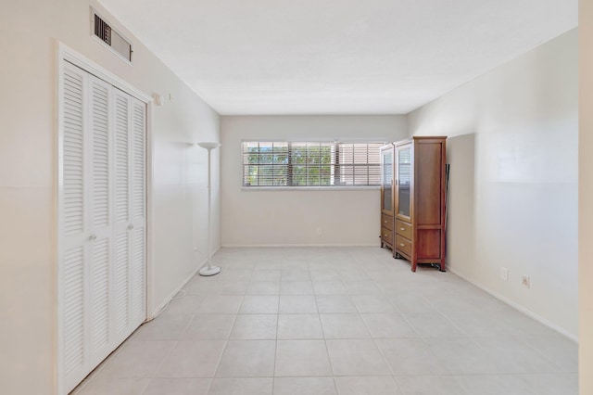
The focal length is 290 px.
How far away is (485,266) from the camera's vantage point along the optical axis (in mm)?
3270

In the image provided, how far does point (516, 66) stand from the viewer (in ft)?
9.24

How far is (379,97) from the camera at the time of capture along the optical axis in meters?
4.23

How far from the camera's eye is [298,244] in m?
5.43

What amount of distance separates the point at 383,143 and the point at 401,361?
4195 mm

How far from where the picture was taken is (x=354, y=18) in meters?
2.12

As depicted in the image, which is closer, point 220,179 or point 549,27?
point 549,27

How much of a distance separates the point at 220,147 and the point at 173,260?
8.67 feet

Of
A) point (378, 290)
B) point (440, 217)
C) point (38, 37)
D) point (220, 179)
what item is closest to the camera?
point (38, 37)

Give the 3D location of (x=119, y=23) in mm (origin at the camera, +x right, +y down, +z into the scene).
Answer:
(-1327, -1306, 2150)

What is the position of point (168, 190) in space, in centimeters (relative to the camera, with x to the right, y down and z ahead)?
(-136, -7, 302)

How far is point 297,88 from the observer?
148 inches

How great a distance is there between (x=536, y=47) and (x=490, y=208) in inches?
62.5

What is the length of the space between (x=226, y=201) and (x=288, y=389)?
402cm

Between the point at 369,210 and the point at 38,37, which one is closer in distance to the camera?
the point at 38,37

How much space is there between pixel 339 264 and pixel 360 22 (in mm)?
3152

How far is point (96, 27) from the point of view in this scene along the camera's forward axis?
187 centimetres

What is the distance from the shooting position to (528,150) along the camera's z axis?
8.75 feet

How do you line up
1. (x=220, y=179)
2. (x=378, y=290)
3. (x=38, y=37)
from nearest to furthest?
(x=38, y=37) < (x=378, y=290) < (x=220, y=179)

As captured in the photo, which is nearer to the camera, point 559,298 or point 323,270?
point 559,298

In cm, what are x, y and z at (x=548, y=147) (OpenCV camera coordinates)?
(217, -43, 247)

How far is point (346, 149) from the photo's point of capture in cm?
547

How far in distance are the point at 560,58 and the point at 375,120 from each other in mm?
3128
